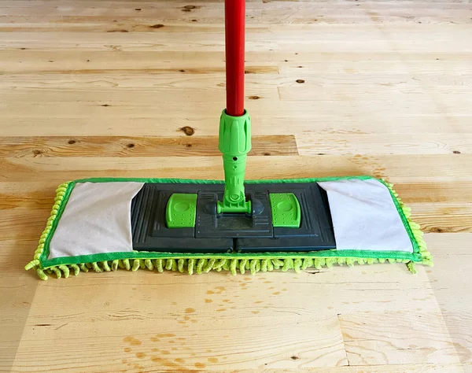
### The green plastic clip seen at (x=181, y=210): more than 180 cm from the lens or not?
no

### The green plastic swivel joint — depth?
~79.1 cm

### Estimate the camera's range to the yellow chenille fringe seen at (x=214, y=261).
~82.2 cm

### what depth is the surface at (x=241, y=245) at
~82.3 cm

